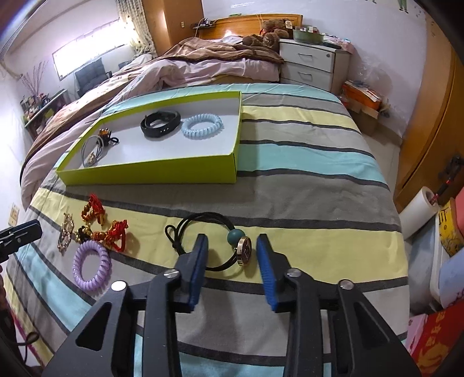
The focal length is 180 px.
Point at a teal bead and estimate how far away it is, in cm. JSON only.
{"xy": [234, 236], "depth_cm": 12.3}
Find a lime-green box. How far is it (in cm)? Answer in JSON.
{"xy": [170, 159], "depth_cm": 14.0}
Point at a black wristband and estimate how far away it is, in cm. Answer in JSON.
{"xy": [173, 118], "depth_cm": 23.9}
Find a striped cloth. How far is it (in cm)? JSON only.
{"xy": [311, 186], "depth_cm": 14.9}
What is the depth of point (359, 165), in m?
0.16
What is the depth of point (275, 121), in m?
0.22
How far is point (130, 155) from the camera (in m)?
0.21
